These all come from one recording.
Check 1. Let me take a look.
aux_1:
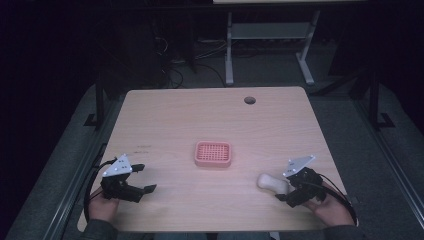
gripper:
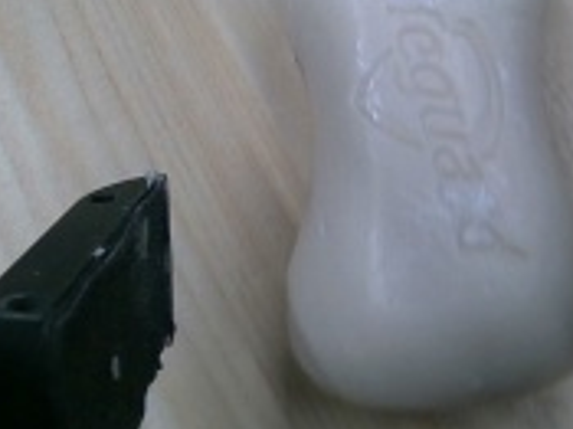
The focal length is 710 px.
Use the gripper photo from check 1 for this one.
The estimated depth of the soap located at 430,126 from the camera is 109 millimeters.
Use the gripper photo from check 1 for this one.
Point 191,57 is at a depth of 143 millimeters.
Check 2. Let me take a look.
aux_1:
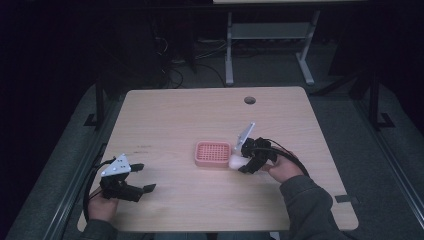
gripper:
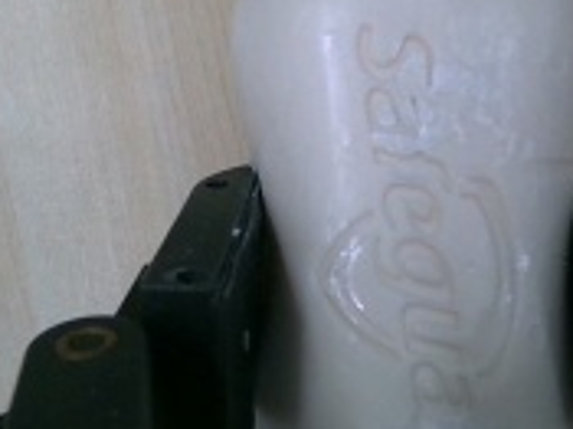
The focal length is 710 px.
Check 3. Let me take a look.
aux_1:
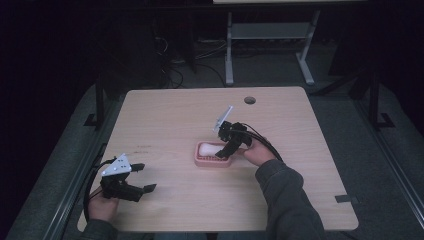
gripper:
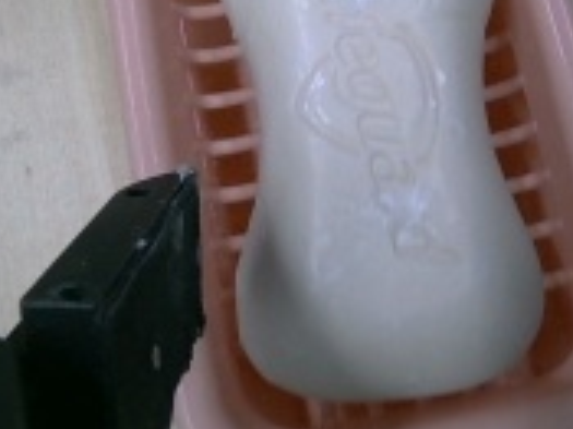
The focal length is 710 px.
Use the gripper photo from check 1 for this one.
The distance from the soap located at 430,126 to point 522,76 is 18 millimeters.
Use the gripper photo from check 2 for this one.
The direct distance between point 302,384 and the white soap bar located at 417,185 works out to 23 millimeters.
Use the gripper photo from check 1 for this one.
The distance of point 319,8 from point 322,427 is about 75 millimeters.
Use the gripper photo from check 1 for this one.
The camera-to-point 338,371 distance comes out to 113 millimeters.
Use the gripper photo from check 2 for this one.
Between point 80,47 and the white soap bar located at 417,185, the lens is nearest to the white soap bar located at 417,185.
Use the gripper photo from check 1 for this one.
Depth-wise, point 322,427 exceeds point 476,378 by 22 millimeters.
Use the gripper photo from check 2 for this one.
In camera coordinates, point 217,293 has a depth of 67 millimeters.
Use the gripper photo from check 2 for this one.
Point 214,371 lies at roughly 69 millimeters from the camera.
